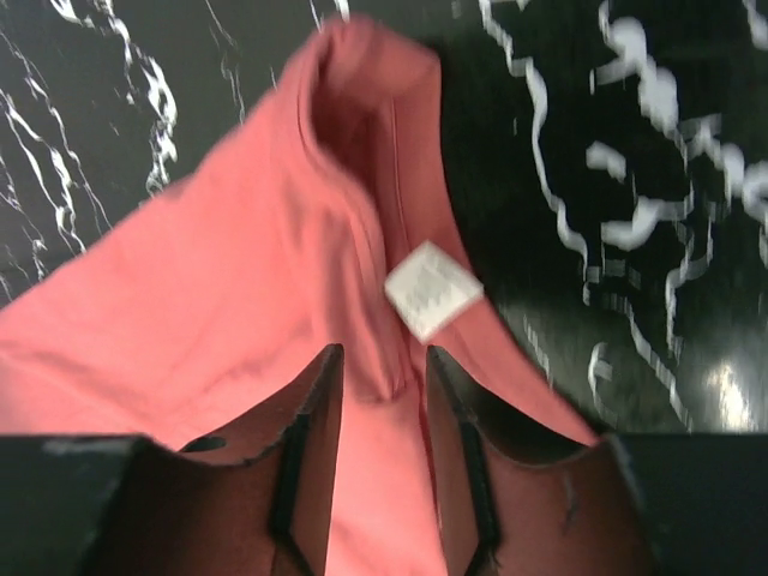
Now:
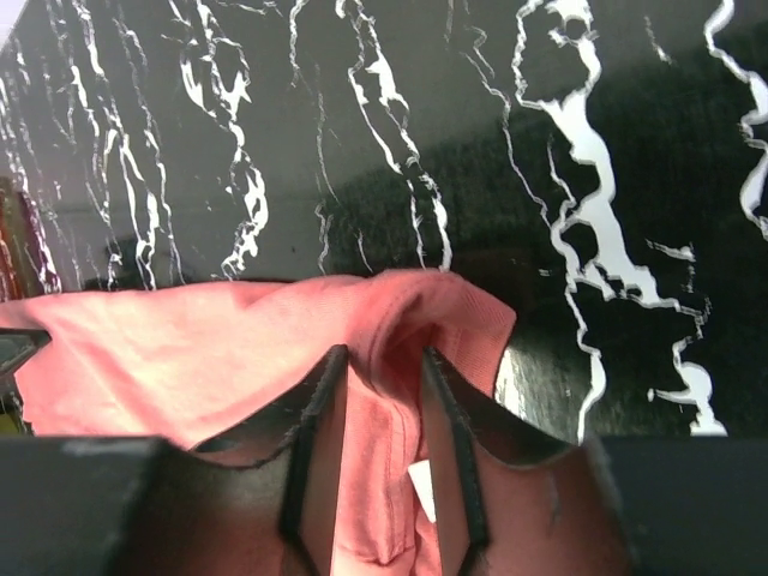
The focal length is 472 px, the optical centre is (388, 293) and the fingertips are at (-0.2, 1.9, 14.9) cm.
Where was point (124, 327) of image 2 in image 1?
[65, 311]
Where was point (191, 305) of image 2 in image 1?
[126, 242]
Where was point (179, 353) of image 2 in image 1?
[129, 304]
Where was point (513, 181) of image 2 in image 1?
out of view
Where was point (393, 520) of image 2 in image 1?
[383, 348]
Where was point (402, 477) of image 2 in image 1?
[383, 294]
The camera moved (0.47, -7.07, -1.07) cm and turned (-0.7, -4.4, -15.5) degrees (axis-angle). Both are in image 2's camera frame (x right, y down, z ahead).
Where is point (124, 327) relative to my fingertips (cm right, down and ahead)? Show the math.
In image 1: (65, 311)
Lens distortion: small
With the camera's turn undone = (65, 311) rotated by (0.7, 4.4, 15.5) degrees = (122, 226)
Parallax in y = 226 - 327 = -101 px
Pixels from centre = 226 - 293 = -67 px
Depth = (focal length * move down - pixels from centre * move ahead) / parallax = (472 * (-7.07) - (-67) * (-1.07)) / (-101) = (-3337.04 - 71.69) / (-101) = -3408.73 / (-101) = 33.7 cm
Right of the camera: about -19.1 cm
Down from the camera: about 2.5 cm
From the fingertips = (right, down, depth) - fingertips = (-19.1, 2.5, 33.7) - (-0.2, 1.9, 14.9) = (-18.9, 0.6, 18.8) cm
If I closed now, would that point be between the fingertips? no
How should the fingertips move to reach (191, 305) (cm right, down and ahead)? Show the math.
In image 1: (126, 242)
Lens distortion: small
With the camera's turn undone = (126, 242) rotated by (0.7, 4.4, 15.5) degrees = (193, 177)
Parallax in y = 177 - 305 = -128 px
Pixels from centre = 177 - 293 = -116 px
Depth = (focal length * move down - pixels from centre * move ahead) / parallax = (472 * (-7.07) - (-116) * (-1.07)) / (-128) = (-3337.04 - 124.12) / (-128) = -3461.16 / (-128) = 27.0 cm
Right of the camera = (x - centre x) * depth / focal length = (191 - 388) * 27.0 / 472 = -11.3 cm
Down from the camera = (y - centre y) * depth / focal length = (305 - 293) * 27.0 / 472 = 0.7 cm
From the fingertips = (right, down, depth) - fingertips = (-11.3, 0.7, 27.0) - (-0.2, 1.9, 14.9) = (-11.1, -1.2, 12.1) cm
If I closed now, would that point be between the fingertips? no
